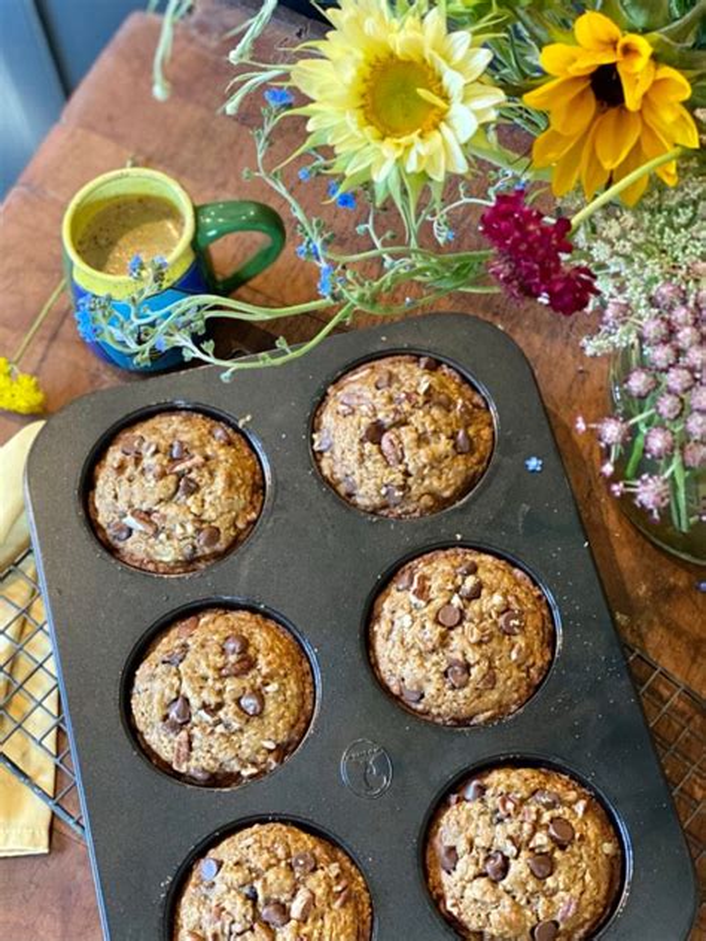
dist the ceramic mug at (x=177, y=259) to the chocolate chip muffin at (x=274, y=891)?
27.4 cm

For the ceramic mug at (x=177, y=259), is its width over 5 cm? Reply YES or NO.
YES

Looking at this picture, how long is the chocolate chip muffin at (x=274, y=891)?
7.3 cm

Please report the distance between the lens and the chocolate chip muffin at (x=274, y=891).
70.2 cm

